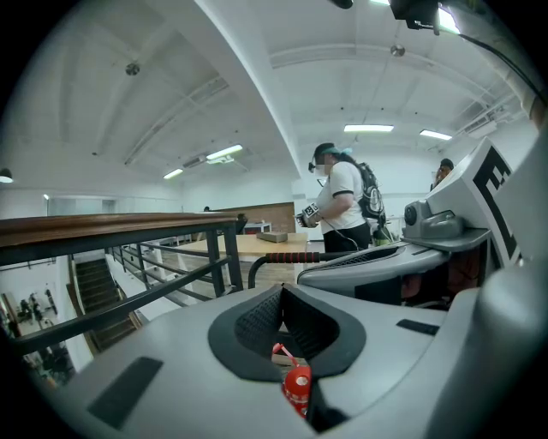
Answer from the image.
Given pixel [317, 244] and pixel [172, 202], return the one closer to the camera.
pixel [317, 244]
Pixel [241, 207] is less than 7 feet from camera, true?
no
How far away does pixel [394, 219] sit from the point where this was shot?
8.8 feet
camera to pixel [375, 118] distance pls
7.5 feet
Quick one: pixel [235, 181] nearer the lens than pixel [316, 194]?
no
